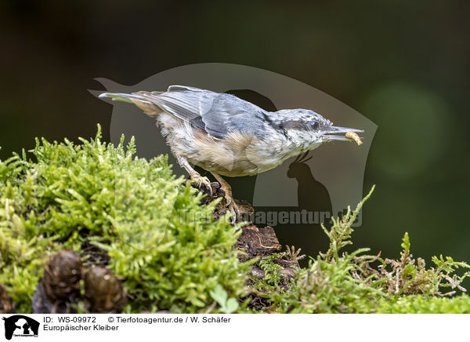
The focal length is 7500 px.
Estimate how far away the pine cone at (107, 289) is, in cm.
328.5
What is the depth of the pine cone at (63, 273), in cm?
329.1
